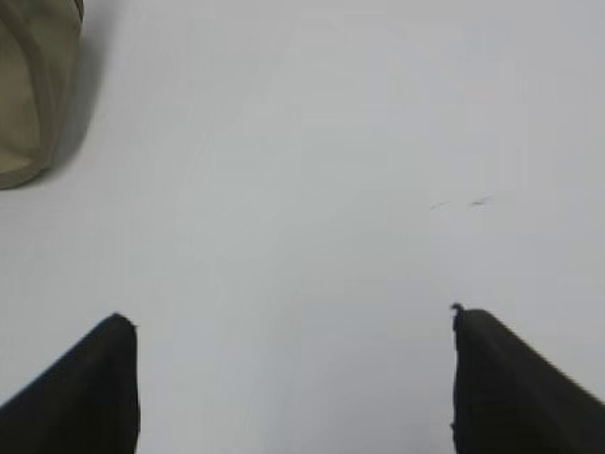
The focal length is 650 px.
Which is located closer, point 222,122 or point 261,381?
point 261,381

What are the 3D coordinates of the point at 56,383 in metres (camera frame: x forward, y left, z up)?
(0.093, 0.035, -0.022)

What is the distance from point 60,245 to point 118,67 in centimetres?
14.8

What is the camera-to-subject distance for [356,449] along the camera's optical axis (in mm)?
317

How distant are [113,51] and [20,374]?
241 mm

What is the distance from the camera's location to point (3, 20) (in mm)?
344

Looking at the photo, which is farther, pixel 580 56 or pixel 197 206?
pixel 580 56

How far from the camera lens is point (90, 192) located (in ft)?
1.328

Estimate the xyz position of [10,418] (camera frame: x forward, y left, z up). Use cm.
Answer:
(8.5, 3.8, -2.5)

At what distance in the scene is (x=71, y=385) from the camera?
0.092 meters

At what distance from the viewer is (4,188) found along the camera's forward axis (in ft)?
1.328

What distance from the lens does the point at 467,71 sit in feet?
1.496

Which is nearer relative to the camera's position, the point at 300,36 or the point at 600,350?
the point at 600,350

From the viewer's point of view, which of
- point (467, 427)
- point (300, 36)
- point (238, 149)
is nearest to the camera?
point (467, 427)

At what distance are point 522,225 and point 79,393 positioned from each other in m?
0.336

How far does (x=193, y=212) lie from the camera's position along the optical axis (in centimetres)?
39.5

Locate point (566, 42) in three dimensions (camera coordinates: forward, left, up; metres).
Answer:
(0.470, -0.188, 0.131)

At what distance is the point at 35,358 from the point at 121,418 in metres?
0.265

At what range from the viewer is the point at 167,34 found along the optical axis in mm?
482

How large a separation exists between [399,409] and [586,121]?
233 mm

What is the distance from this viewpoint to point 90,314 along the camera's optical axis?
0.359m

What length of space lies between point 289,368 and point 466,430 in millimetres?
233

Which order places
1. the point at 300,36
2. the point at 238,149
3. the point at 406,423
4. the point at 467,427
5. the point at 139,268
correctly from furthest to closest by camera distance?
the point at 300,36
the point at 238,149
the point at 139,268
the point at 406,423
the point at 467,427
